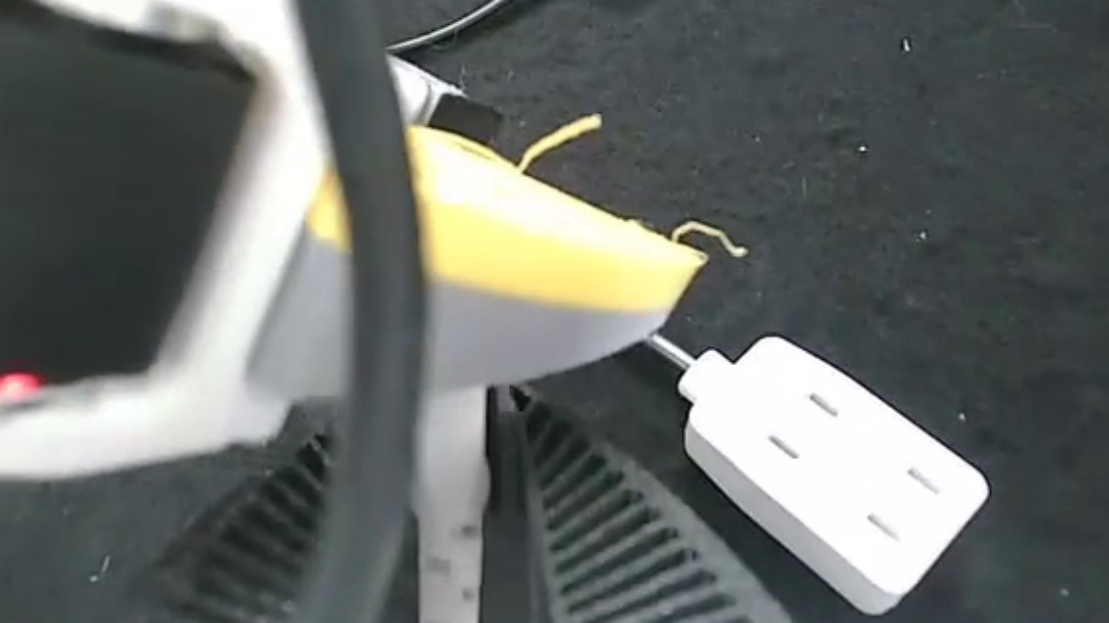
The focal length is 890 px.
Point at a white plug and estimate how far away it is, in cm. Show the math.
Position in the image: (845, 482)
Opposite edges: (699, 359), (937, 556)
Span in the image = √((937 - 699)² + (556 - 359)²) = 309 px
True span ≈ 5.6 cm
Depth = focal length × true span / span in the image = 890 × 5.6 / 309 = 16.1 cm
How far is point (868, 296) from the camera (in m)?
0.203
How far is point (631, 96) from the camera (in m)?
0.237
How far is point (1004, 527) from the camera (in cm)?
17.6
